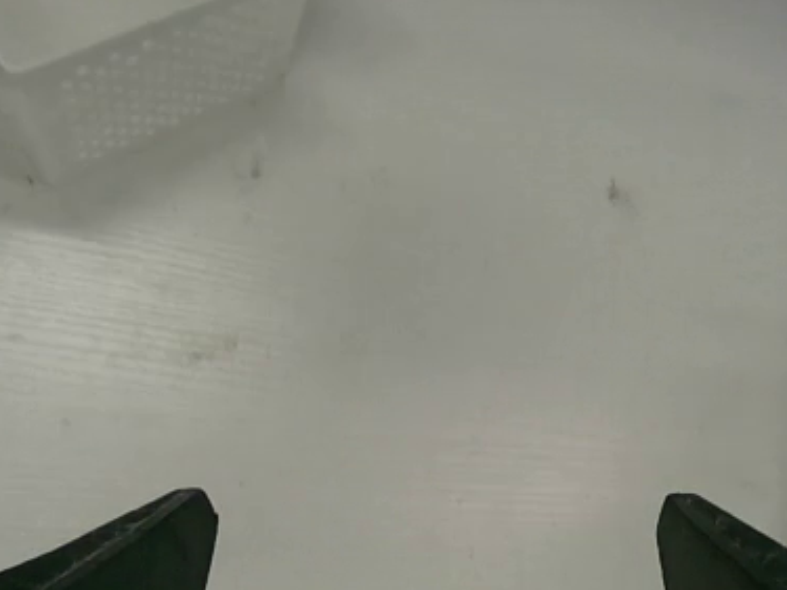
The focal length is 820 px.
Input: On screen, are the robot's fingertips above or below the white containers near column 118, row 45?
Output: below
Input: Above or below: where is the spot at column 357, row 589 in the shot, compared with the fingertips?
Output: below
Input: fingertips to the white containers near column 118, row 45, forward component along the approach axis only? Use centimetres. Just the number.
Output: 18.3
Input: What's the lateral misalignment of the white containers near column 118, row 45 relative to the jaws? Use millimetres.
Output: 111 to the left
